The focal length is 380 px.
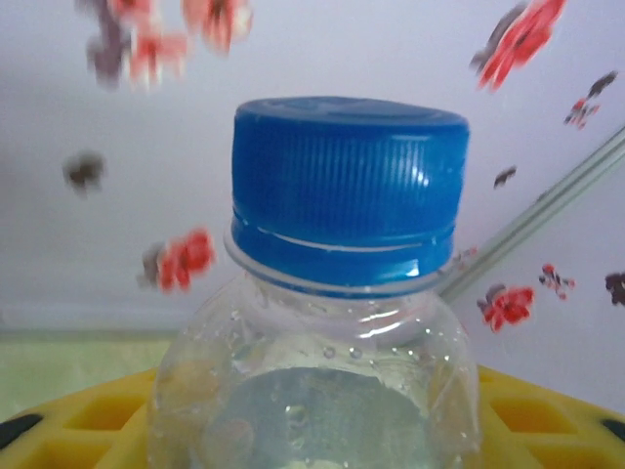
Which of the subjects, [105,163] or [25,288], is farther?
[25,288]

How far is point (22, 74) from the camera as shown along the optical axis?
29.2cm

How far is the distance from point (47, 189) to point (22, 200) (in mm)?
26

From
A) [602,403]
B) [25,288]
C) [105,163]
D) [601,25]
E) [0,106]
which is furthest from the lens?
[602,403]

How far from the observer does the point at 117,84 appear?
32.2 centimetres

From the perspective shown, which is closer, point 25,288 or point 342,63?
point 342,63

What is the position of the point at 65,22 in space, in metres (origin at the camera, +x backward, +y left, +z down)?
(-0.279, 0.181, -0.155)

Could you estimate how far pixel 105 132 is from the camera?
347 millimetres

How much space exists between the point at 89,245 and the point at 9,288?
10.5 cm

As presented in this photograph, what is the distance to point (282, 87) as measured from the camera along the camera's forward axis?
0.380 meters

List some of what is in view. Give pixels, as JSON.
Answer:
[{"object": "blue-capped clear bottle", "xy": [332, 293]}]

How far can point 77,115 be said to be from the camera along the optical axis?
0.327 meters

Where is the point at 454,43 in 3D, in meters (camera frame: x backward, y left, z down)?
(-0.415, -0.155, -0.208)

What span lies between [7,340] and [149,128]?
0.299 metres

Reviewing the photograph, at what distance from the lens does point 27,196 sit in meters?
0.362

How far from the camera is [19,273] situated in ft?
1.380

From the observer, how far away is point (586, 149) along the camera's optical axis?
664mm

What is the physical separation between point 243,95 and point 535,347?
2.289ft
